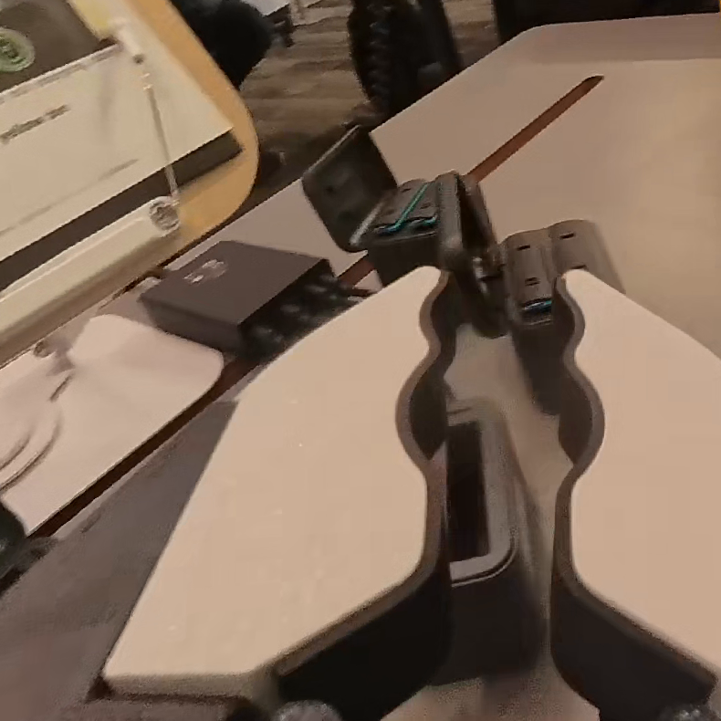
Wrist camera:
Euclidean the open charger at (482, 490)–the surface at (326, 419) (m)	0.14
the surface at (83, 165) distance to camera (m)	0.33
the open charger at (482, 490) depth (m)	0.23
